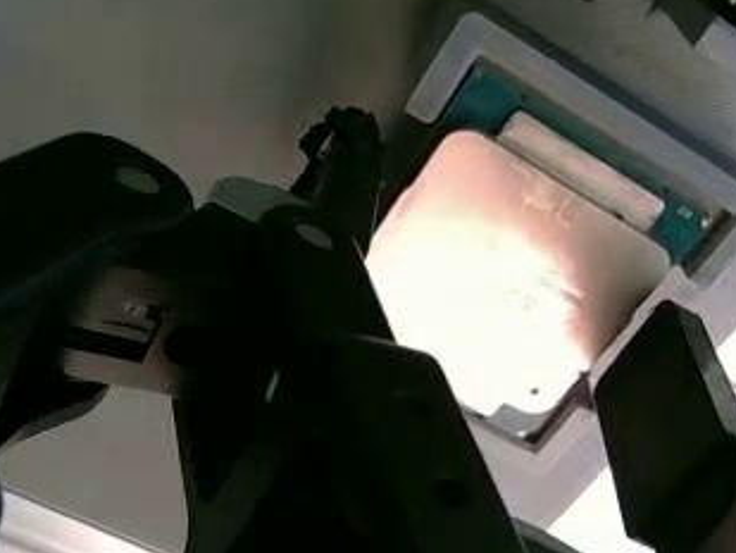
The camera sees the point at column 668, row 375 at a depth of 137 mm.
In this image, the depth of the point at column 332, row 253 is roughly 114 mm.
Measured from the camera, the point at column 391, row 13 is 146 mm away.
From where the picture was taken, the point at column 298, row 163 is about 159 mm away.
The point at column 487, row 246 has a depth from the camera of 146 mm.
